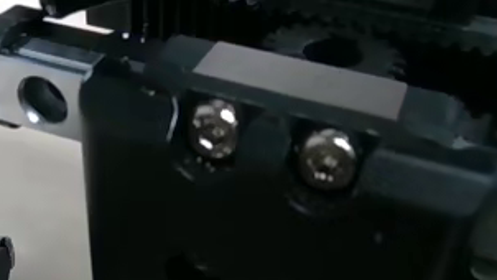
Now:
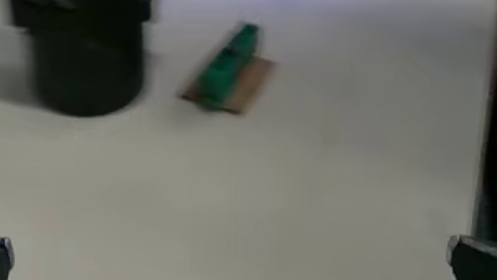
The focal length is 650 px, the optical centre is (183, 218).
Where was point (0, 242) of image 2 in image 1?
on the gripper
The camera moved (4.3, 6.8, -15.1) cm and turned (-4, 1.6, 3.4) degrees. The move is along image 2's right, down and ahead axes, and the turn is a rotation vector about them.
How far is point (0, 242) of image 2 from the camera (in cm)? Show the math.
In image 1: it moves with the camera, so can't triangulate
Estimated depth ≈ 9.7 cm
